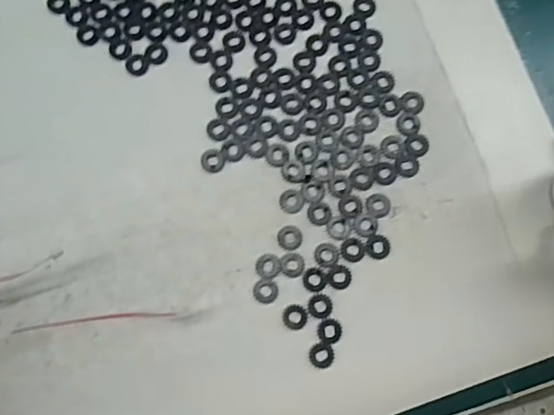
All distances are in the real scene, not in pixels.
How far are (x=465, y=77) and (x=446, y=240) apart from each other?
0.076 m

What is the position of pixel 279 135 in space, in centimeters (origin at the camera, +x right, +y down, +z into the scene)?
(0.1, -3.2, 24.9)

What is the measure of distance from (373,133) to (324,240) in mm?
53

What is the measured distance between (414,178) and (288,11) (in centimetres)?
9.6

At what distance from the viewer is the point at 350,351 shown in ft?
0.766

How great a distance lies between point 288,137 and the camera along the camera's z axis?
249mm

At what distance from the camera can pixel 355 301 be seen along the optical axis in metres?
0.236

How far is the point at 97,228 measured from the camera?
0.245 m

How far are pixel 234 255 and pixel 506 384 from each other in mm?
125

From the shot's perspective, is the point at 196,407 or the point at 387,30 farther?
the point at 387,30

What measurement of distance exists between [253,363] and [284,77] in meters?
0.126

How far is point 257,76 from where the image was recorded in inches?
10.02

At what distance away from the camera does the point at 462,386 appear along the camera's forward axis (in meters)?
0.234

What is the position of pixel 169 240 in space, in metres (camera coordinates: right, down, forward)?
(-0.047, 0.014, 0.243)

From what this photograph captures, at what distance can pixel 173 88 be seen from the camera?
0.254 m

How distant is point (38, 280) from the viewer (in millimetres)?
240

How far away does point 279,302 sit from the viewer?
23.6 centimetres

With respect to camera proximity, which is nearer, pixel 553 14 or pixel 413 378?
pixel 413 378

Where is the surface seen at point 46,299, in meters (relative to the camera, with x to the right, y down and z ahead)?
(-0.097, 0.039, 0.237)

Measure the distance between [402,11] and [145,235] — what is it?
15.5 centimetres
